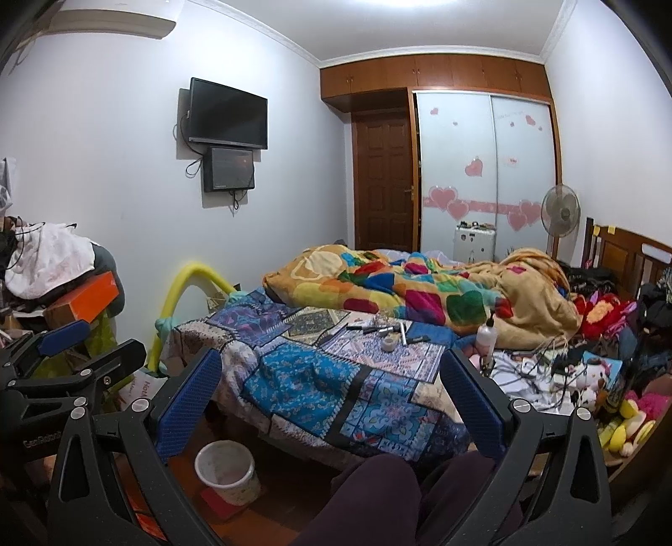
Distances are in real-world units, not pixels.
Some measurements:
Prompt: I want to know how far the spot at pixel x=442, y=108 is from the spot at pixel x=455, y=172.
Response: 67.5 centimeters

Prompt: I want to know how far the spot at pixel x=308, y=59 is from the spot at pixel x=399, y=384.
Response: 306.2 centimeters

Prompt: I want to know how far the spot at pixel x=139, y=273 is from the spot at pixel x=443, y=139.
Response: 265.3 centimeters

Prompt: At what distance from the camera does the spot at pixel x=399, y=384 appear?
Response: 53.3 centimeters

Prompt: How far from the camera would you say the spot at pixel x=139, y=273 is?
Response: 109.3 centimeters

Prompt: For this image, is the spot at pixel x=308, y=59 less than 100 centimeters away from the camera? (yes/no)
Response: no

